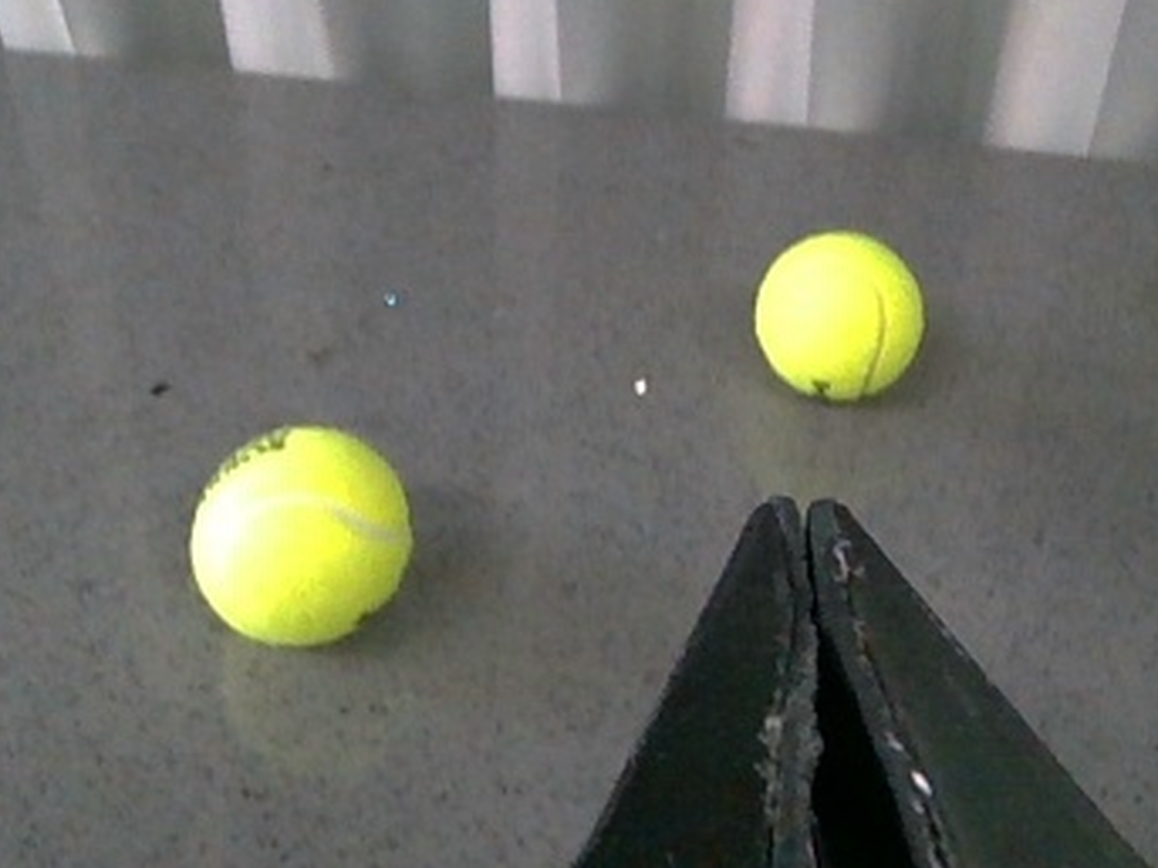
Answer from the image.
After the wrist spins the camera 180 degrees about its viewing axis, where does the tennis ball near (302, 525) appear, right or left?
right
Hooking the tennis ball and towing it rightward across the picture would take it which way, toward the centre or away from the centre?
toward the centre
